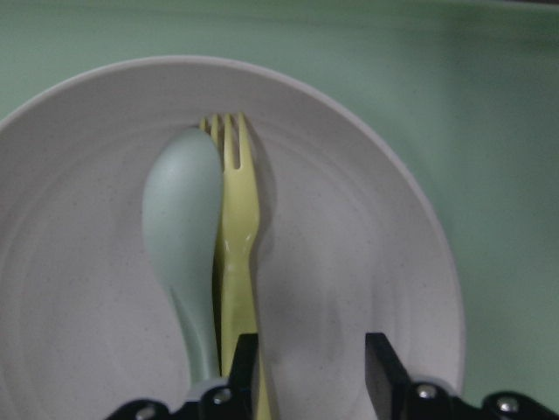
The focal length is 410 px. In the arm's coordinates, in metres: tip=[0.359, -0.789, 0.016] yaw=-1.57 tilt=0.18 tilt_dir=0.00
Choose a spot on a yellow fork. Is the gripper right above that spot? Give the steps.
Yellow fork: at (241, 209)
Spot straight below the gripper: (309, 350)
Gap right in the image ≈ -0.027 m
Gap up in the image ≈ 0.059 m
Image right, in the arm's axes = (cos(yaw), sin(yaw)) = (cos(-1.57), sin(-1.57)) = (0.001, -1.000)
Image up, in the arm's axes = (-sin(yaw), cos(yaw)) = (1.000, 0.001)
Move = gap right × image right + gap up × image up = -0.027 × (0.001, -1.000) + 0.059 × (1.000, 0.001) = (0.059, 0.027) m
New position = tip + move = (0.359, -0.789) + (0.059, 0.027) = (0.418, -0.762) m
Length of the move = √(0.059² + 0.027²) = 0.065 m
Lined up (within 0.02 m)? 0.065 ≥ 0.02, so no
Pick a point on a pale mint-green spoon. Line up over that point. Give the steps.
Pale mint-green spoon: at (183, 192)
Spot straight below the gripper: (309, 350)
Gap right in the image ≈ -0.048 m
Gap up in the image ≈ 0.066 m
Image right, in the arm's axes = (cos(yaw), sin(yaw)) = (cos(-1.57), sin(-1.57)) = (0.001, -1.000)
Image up, in the arm's axes = (-sin(yaw), cos(yaw)) = (1.000, 0.001)
Move = gap right × image right + gap up × image up = -0.048 × (0.001, -1.000) + 0.066 × (1.000, 0.001) = (0.066, 0.048) m
New position = tip + move = (0.359, -0.789) + (0.066, 0.048) = (0.425, -0.741) m
Length of the move = √(0.066² + 0.048²) = 0.082 m
Lined up before the move (within 0.02 m)? 0.082 ≥ 0.02, so no
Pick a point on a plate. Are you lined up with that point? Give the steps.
Plate: at (354, 258)
Spot straight below the gripper: (309, 350)
Gap right in the image ≈ 0.019 m
Gap up in the image ≈ 0.039 m
Image right, in the arm's axes = (cos(yaw), sin(yaw)) = (cos(-1.57), sin(-1.57)) = (0.001, -1.000)
Image up, in the arm's axes = (-sin(yaw), cos(yaw)) = (1.000, 0.001)
Move = gap right × image right + gap up × image up = 0.019 × (0.001, -1.000) + 0.039 × (1.000, 0.001) = (0.039, -0.019) m
New position = tip + move = (0.359, -0.789) + (0.039, -0.019) = (0.398, -0.808) m
Length of the move = √(0.039² + (-0.019)²) = 0.043 m
Lined up (within 0.02 m)? 0.043 ≥ 0.02, so no
